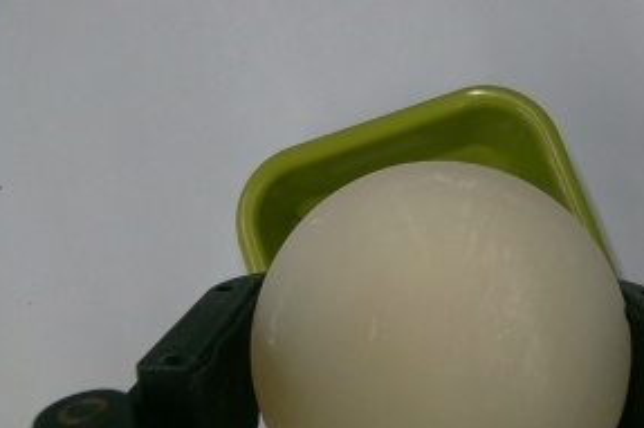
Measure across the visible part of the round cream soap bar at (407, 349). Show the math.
True size ≈ 6.1 cm
Endpoints: (252, 349), (629, 349)
Apparent size = 629 − 252 = 377 px
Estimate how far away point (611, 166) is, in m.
0.167
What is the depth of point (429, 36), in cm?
17.9
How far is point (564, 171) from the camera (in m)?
0.131
